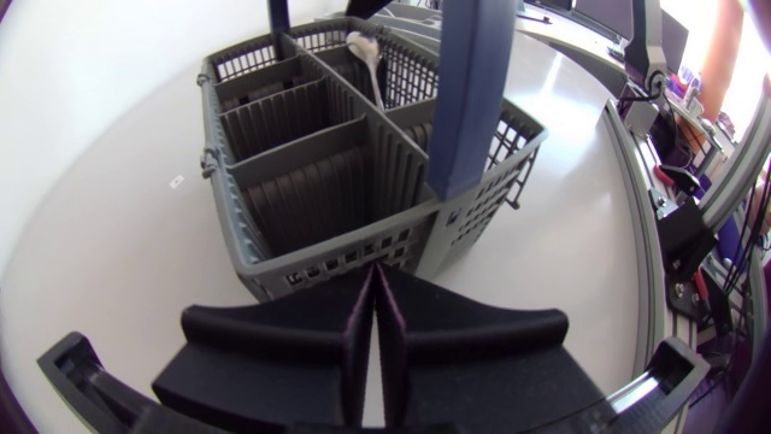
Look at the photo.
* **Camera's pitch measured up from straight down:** 36 degrees
